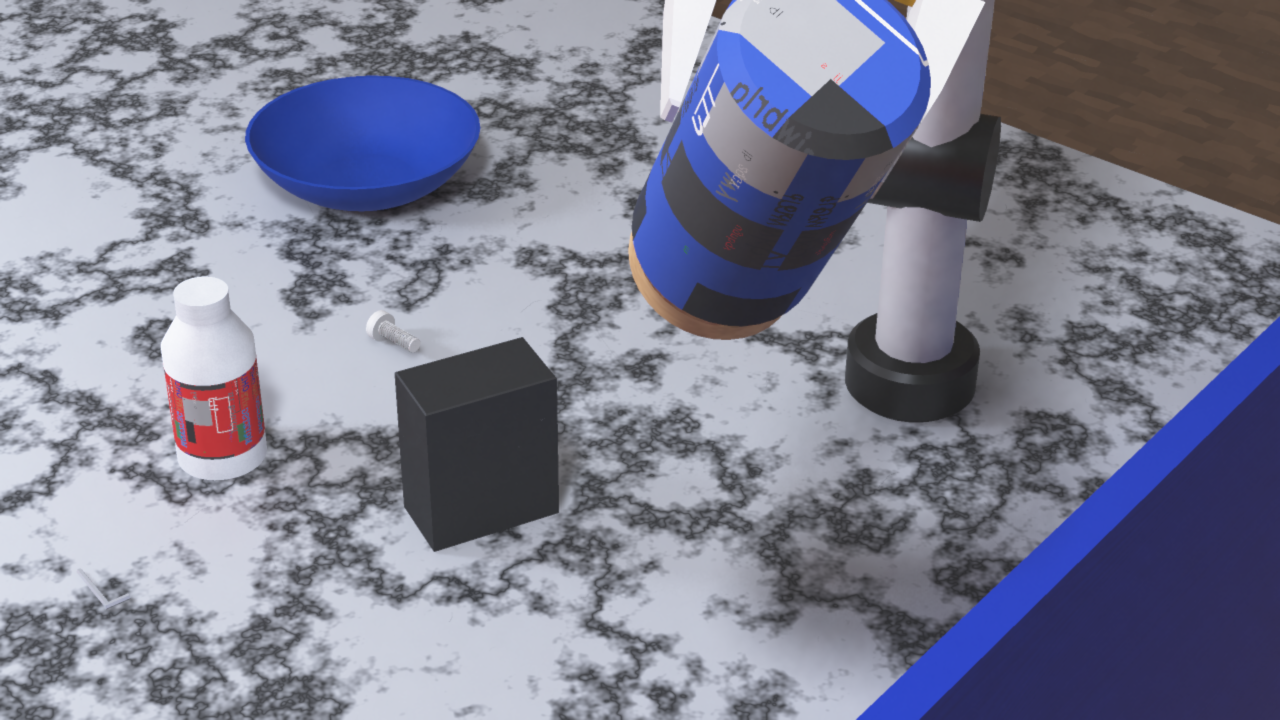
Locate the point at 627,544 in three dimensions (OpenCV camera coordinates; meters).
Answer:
(-0.007, 0.103, 1.161)

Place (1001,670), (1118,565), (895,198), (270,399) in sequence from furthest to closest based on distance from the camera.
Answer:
(270,399) > (895,198) > (1118,565) > (1001,670)

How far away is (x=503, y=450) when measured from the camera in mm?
1137

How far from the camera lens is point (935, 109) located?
115.2 cm

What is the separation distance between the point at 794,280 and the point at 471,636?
0.41m

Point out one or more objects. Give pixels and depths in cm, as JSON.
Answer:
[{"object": "bottle", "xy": [212, 384], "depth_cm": 116.6}, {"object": "bowl", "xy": [363, 140], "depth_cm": 151.7}]

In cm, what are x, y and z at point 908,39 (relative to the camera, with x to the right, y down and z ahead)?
(9.0, -10.7, 69.8)

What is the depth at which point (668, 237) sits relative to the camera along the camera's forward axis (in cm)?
75.7

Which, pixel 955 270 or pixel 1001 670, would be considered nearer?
pixel 1001 670

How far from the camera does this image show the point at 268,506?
118.5cm

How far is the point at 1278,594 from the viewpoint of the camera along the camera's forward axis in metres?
1.26

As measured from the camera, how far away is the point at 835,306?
4.456 feet

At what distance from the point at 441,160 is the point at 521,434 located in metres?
0.40

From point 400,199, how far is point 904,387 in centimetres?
38.6

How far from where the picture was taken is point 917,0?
2.636ft

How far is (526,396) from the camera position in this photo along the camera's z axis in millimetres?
1124

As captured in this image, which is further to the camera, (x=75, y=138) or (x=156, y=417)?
(x=75, y=138)

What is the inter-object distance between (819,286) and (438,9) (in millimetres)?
499
